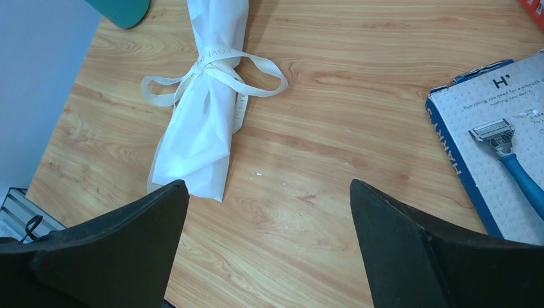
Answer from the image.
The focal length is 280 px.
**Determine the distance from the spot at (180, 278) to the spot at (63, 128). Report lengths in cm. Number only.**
44.1

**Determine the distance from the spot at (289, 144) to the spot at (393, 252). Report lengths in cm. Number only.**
27.3

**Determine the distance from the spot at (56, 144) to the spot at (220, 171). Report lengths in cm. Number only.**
44.8

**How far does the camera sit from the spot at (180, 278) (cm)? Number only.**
38.5

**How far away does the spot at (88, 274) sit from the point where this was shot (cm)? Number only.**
6.8

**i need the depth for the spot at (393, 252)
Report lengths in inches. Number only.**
3.8

